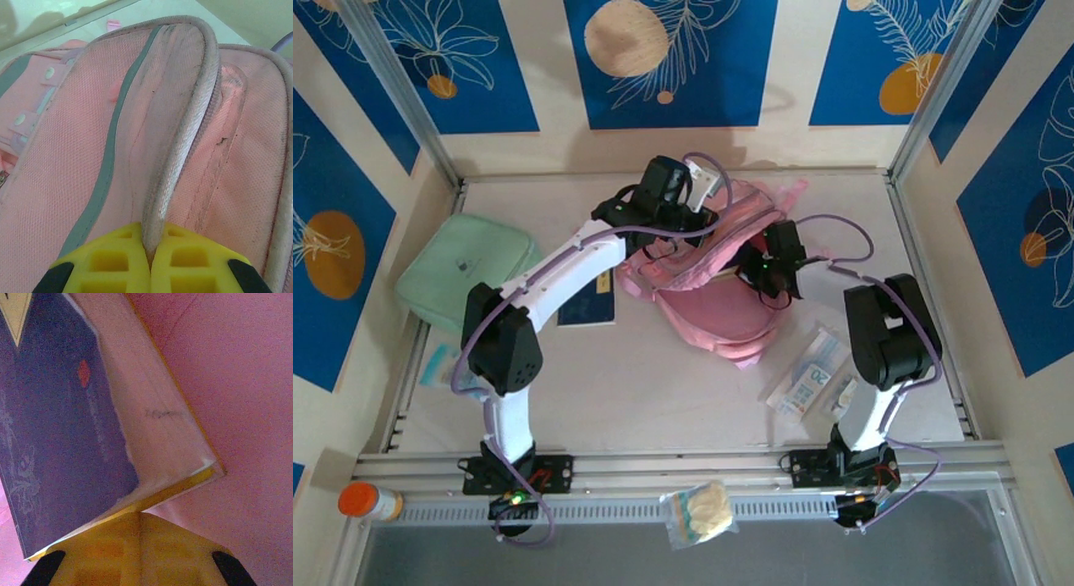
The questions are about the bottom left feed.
(1) How far apart, point to point, are the surface at 105,411 and the navy book seen at 51,427? Tell me briefly.
Solution: 36 mm or so.
(2) What's the distance from my viewpoint to the navy book seen at 51,427? Tell me briefly.
Solution: Around 119 mm.
(3) Give the depth of the surface at 219,498 relative to the camera. Tell me briefly.
Solution: 109 mm.
(4) camera to the surface at 205,486 distance pls
Tell me briefly.
Solution: I'd say 112 mm.
(5) Depth comparison between the surface at 193,555 and the surface at 243,444: which is farther? Tell me briefly.
Solution: My answer is the surface at 243,444.
(6) Looking at this photo, what's the depth of the surface at 239,522? Tell me briefly.
Solution: Approximately 106 mm.
(7) depth of the surface at 178,365
Tell me briefly.
Solution: Roughly 114 mm.
(8) Estimate the distance that separates the surface at 193,555 and the surface at 219,498. Tell me briefly.
Solution: About 45 mm, straight-line.
